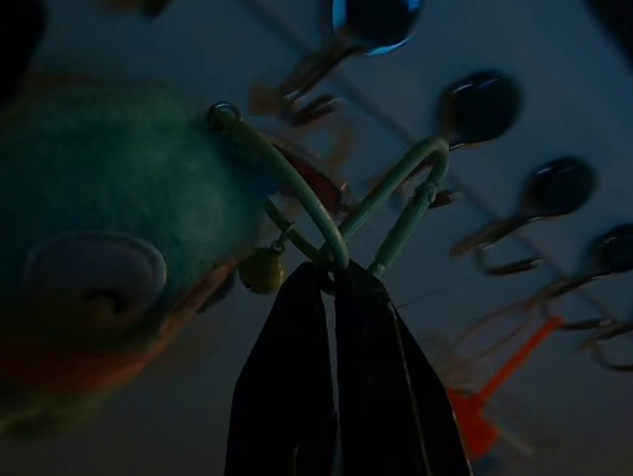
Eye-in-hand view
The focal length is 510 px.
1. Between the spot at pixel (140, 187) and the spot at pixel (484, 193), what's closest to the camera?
spot at pixel (140, 187)
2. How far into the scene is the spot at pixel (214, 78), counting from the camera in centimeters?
12
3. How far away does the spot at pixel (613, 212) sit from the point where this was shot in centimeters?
18
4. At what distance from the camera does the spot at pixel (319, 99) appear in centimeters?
13
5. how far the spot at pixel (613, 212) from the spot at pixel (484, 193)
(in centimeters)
5
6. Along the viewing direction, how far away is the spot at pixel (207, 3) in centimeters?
11
